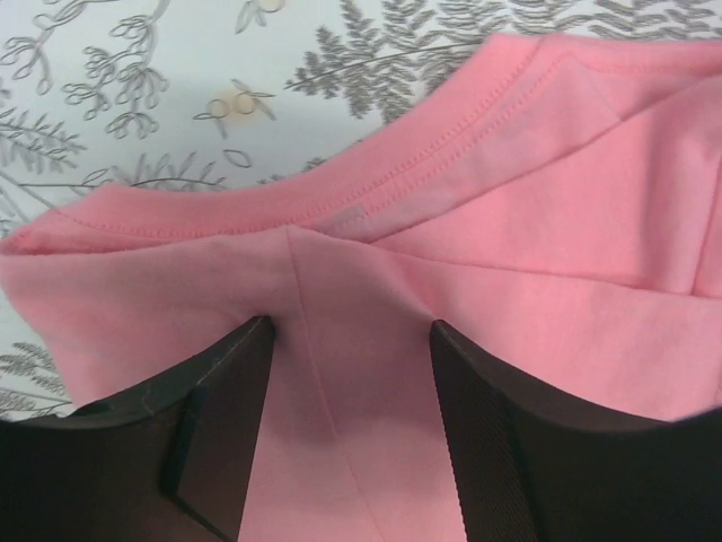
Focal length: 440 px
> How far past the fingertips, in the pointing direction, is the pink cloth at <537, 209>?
0.029m.
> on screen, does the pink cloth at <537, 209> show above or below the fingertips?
Above.
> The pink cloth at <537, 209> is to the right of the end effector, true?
Yes.
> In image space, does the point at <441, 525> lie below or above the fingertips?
Below.
